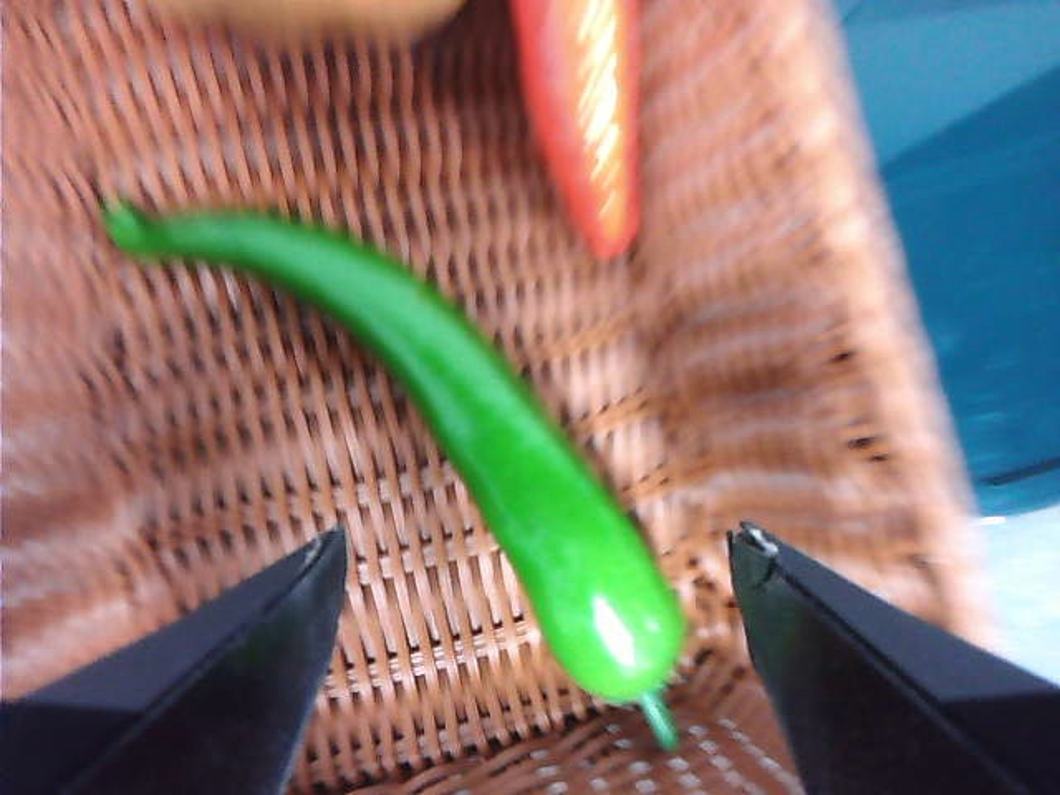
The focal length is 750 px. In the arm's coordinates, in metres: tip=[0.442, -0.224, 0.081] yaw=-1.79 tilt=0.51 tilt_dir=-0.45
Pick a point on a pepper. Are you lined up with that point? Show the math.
Pepper: pixel (482, 431)
Spot straight below the gripper: (524, 542)
Gap right in the image ≈ -0.010 m
Gap up in the image ≈ 0.025 m
Image right, in the arm's axes = (cos(yaw), sin(yaw)) = (cos(-1.79), sin(-1.79)) = (-0.217, -0.976)
Image up, in the arm's axes = (-sin(yaw), cos(yaw)) = (0.976, -0.217)
Move = gap right × image right + gap up × image up = -0.010 × (-0.217, -0.976) + 0.025 × (0.976, -0.217) = (0.027, 0.004) m
New position = tip + move = (0.442, -0.224) + (0.027, 0.004) = (0.469, -0.220) m
Distance to move = √(0.027² + 0.004²) = 0.027 m
Lined up (within 0.02 m)? 0.027 ≥ 0.02, so no
